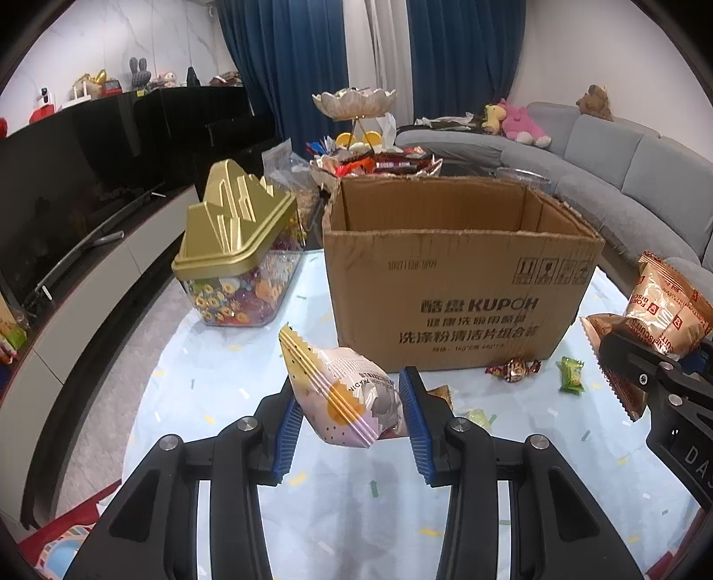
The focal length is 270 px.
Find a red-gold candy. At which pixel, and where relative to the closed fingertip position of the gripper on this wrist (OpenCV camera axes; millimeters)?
(512, 368), offset (157, 30, 103)

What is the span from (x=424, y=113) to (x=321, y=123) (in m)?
0.97

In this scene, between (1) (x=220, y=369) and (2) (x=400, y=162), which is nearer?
(1) (x=220, y=369)

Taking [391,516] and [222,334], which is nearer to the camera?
[391,516]

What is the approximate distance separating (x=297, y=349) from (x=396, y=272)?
109mm

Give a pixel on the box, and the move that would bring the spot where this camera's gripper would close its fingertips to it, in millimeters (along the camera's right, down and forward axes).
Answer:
[458,285], offset (76, -47, 56)

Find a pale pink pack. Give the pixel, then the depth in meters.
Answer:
[343, 392], 0.081 meters

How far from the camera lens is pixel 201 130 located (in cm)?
120.1

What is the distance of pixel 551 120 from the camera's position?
1456 millimetres

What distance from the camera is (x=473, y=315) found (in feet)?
0.67

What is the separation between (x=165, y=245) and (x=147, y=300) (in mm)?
298

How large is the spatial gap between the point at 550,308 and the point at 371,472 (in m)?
0.21

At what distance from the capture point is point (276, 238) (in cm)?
33.6

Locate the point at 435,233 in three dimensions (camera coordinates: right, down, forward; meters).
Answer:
(0.051, -0.044, 0.162)

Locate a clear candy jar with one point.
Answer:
(240, 294)

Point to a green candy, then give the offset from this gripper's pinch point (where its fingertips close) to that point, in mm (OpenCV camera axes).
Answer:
[571,374], offset (227, 40, 80)

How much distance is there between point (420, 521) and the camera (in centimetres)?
15.4

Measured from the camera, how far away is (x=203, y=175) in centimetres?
143.1

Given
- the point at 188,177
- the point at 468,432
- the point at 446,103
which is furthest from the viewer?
the point at 446,103

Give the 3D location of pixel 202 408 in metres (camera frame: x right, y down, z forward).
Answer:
(-0.159, 0.111, 0.242)

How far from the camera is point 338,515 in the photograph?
0.16m

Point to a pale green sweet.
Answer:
(478, 417)

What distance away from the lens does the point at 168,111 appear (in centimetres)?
109.6
